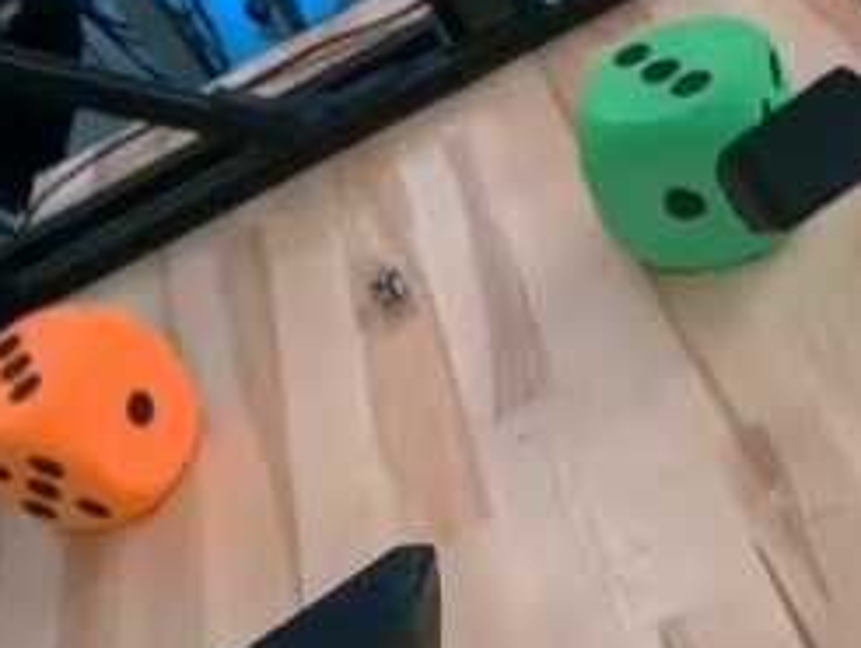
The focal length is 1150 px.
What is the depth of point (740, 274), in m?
0.494
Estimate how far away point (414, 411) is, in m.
0.518
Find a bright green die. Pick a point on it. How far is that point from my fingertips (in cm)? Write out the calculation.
Where the fingertips would meet: pixel (708, 615), depth ≈ 10.9 cm
Bright green die: pixel (684, 85), depth ≈ 45.8 cm
Forward = object depth − fingertip depth = 45.8 − 10.9 = 34.9 cm
Right of the fingertips ≈ 2.4 cm
Down from the fingertips ≈ -15.2 cm
Total distance = √(forward² + right² + down²) = √(34.9² + 2.4² + (-15.2)²) = 38.1 cm
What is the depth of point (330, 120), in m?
0.687
